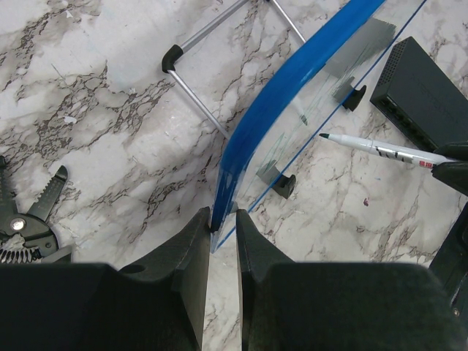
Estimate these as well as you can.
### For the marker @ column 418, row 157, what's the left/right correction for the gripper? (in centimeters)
12.7 cm to the right

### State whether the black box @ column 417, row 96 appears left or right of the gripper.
Right

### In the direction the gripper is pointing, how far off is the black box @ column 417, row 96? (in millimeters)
About 224 mm

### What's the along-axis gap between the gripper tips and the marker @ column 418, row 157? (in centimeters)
About 4.9 cm

